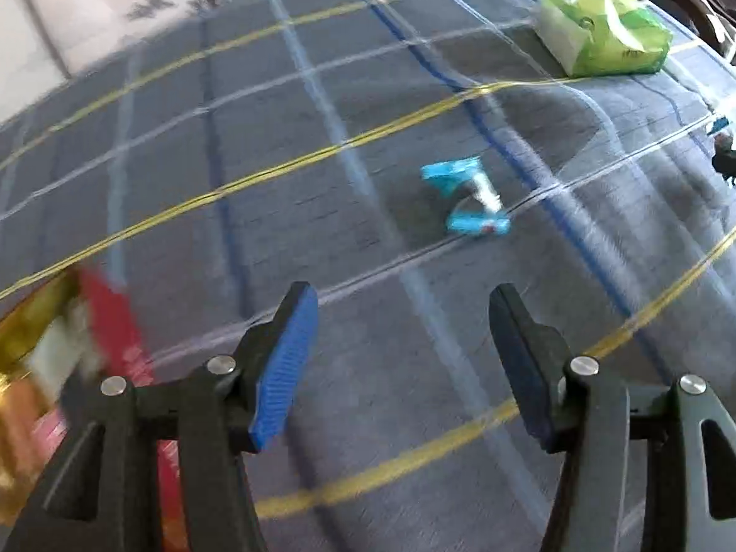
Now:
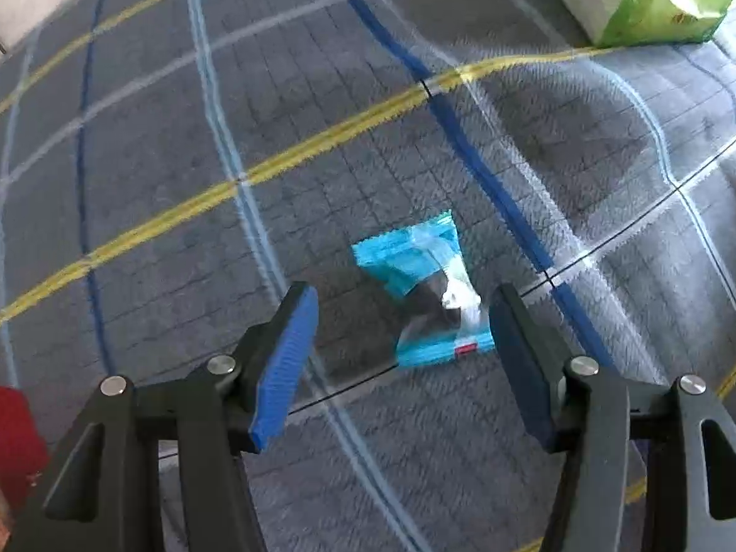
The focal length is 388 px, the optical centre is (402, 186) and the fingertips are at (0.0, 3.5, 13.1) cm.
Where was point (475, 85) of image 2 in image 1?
[490, 96]
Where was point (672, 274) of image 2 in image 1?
[623, 204]
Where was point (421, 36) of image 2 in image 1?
[455, 70]
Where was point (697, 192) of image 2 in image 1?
[642, 160]
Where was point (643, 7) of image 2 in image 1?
[599, 46]
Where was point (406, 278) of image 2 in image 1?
[452, 181]
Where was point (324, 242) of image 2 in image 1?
[401, 175]
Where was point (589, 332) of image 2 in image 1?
[564, 223]
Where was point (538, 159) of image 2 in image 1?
[530, 136]
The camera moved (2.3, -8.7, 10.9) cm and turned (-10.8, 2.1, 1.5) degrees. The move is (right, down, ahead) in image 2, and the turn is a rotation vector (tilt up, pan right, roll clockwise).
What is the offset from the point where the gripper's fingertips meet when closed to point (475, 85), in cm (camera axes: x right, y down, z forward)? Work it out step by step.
Same point in image 1: (490, 96)
Lens distortion: small
With the camera's turn undone = (490, 96) rotated by (10.8, -2.1, -1.5) degrees = (477, 13)
Parallax in y = 13 - 85 = -72 px
Pixels from centre = 13 - 186 = -173 px
Depth = (focal length * move down - pixels from centre * move ahead) / parallax = (388 * (-8.7) - (-173) * 10.9) / (-72) = (-3375.6 - (-1885.7)) / (-72) = -1489.9 / (-72) = 20.7 cm
Right of the camera ~ 4.1 cm
Down from the camera ~ -5.6 cm
Offset = (right, down, depth) - fingertips = (4.1, -5.6, 20.7) - (0.0, 3.5, 13.1) = (4.1, -9.1, 7.6) cm
Would the fingertips close on that exact spot? no
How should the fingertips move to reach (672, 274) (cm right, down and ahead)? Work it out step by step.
Same point in image 1: (623, 204)
Lens distortion: too large to triangulate
Depth by eye ~ 16.0 cm
Right of the camera ~ 13.8 cm
Down from the camera ~ 4.5 cm
Offset = (right, down, depth) - fingertips = (13.8, 4.5, 16.0) - (0.0, 3.5, 13.1) = (13.8, 1.0, 2.9) cm
Would the fingertips close on that exact spot? no
